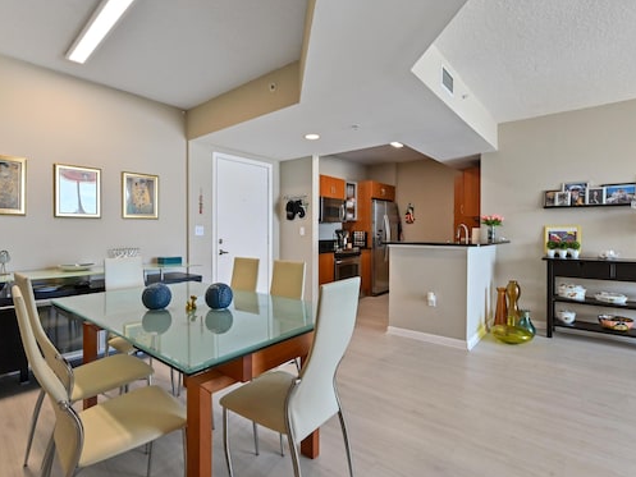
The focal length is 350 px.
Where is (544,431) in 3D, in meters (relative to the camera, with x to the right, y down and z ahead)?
(1.33, 1.14, 2.10)

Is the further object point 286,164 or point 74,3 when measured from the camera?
point 286,164

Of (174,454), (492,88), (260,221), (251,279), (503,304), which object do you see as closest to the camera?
(174,454)

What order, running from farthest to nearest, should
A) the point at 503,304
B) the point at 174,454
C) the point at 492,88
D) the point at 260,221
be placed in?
the point at 260,221, the point at 503,304, the point at 492,88, the point at 174,454

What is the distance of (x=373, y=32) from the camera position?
1.94 m

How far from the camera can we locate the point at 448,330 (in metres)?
3.62

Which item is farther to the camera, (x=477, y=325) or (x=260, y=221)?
(x=260, y=221)

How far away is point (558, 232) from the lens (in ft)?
13.7

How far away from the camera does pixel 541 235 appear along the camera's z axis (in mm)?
4289

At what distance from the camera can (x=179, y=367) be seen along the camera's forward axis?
1151 mm

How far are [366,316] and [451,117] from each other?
2.74 metres

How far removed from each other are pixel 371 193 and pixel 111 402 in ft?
17.9

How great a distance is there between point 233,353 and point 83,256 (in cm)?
272

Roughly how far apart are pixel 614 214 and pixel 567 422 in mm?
2788

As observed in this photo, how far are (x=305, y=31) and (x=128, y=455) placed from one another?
8.95ft

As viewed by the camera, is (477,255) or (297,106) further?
(477,255)

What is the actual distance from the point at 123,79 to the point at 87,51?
589mm

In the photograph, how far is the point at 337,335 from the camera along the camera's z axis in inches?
54.4

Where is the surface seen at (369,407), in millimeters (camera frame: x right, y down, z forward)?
(337, 1129, 2329)

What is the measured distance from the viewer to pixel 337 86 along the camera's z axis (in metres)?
2.60

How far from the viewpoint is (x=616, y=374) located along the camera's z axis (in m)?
2.99

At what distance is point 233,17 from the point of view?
228 centimetres

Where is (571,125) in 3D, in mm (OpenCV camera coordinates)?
(2891, -1291, 4130)
